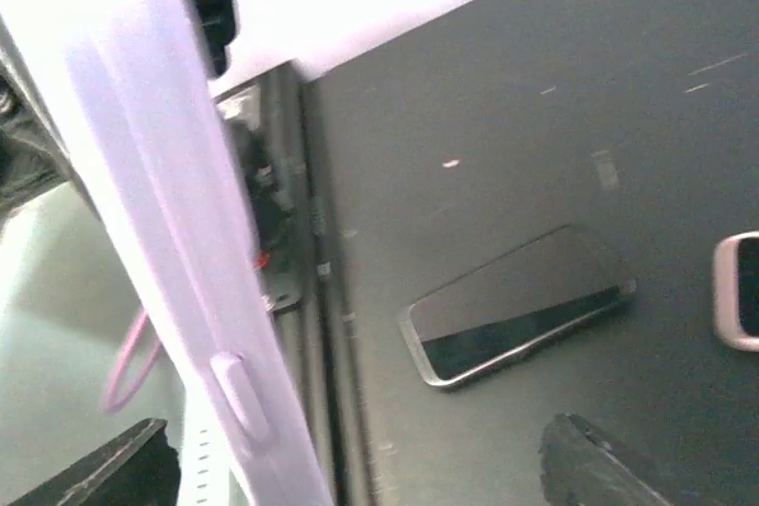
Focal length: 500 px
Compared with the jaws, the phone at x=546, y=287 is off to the right.
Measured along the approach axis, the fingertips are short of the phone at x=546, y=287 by 238 mm.
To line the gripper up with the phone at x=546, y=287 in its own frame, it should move 132 mm to the right and 92 mm down.
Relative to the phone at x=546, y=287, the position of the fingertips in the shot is lower.
